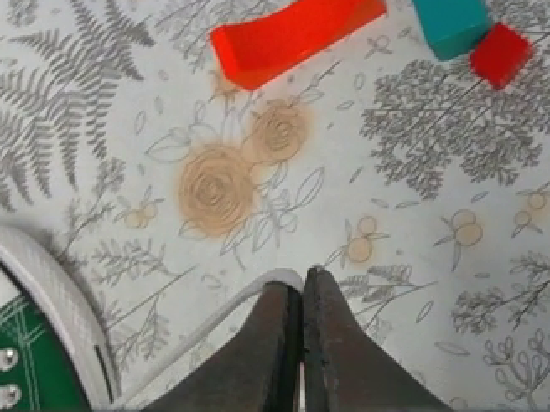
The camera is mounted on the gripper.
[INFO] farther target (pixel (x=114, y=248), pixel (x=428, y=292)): pixel (x=114, y=248)
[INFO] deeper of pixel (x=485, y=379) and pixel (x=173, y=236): pixel (x=173, y=236)
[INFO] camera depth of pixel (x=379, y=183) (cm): 32
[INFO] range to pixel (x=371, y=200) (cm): 32
